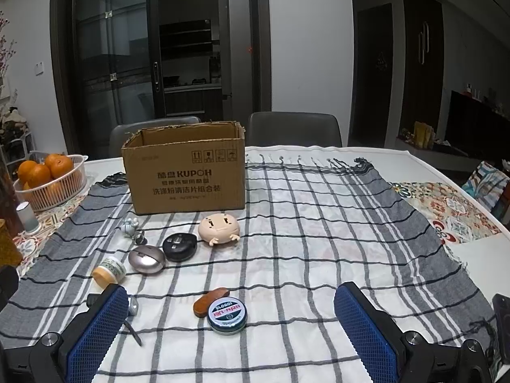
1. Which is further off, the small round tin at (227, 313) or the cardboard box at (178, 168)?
the cardboard box
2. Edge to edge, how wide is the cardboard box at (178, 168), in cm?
about 22.8 cm
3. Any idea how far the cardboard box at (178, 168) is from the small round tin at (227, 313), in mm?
about 281 mm
